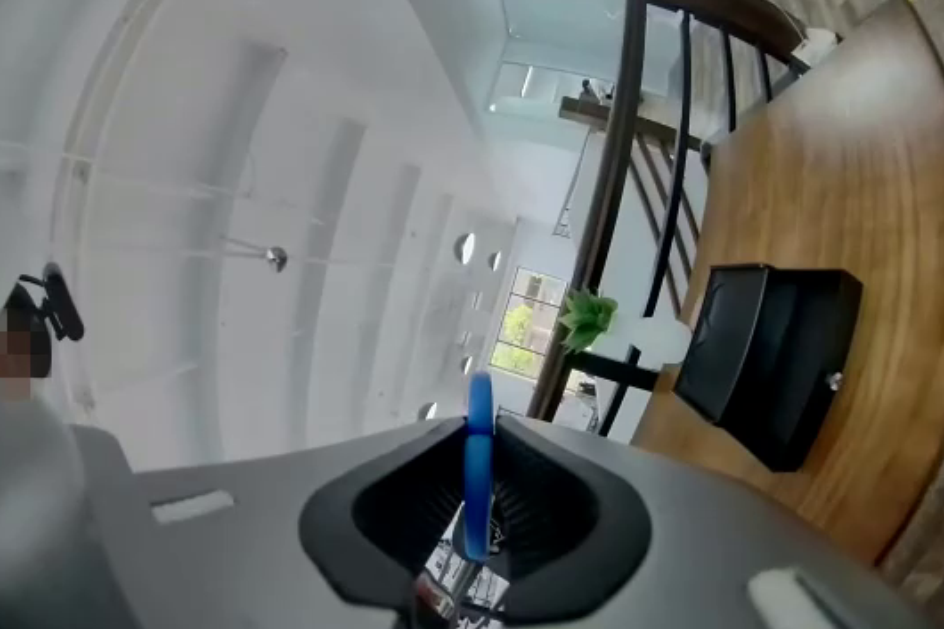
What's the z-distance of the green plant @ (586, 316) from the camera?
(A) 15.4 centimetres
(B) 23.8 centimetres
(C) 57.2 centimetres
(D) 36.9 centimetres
(C)
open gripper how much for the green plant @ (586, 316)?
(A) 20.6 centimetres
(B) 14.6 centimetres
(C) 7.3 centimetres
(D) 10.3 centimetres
(D)
